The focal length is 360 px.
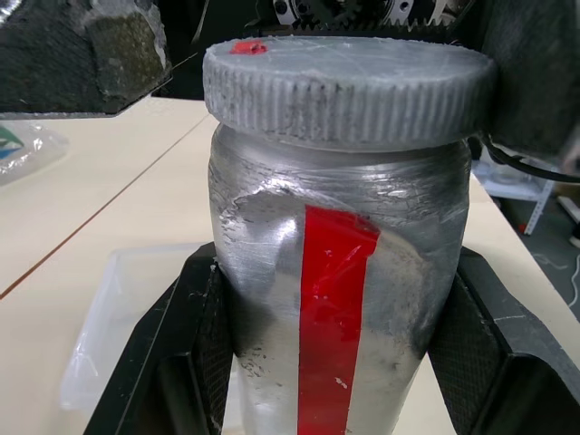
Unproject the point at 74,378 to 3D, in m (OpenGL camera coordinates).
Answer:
(-0.097, -0.072, -0.160)

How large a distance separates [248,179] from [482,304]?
0.047m

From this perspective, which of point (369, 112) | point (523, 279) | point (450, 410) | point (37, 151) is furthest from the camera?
point (37, 151)

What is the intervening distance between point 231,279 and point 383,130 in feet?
0.133

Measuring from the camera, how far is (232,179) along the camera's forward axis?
0.063 meters

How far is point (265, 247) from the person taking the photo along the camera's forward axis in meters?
0.063

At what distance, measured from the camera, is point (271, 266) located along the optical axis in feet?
0.209

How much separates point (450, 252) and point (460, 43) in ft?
0.159

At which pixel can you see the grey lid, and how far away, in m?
(345, 85), 0.050 m

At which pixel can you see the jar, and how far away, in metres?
(336, 298), 0.062 metres

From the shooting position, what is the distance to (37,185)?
0.343 m

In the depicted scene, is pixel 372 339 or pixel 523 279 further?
pixel 523 279

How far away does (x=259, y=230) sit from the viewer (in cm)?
6.2

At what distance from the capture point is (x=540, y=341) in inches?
2.25

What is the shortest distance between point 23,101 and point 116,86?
0.043 ft

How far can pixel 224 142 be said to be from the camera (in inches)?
2.49

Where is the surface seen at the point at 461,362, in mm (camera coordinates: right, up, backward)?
(33, -27, -68)

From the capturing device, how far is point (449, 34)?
0.079 metres

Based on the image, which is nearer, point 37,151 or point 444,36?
point 444,36
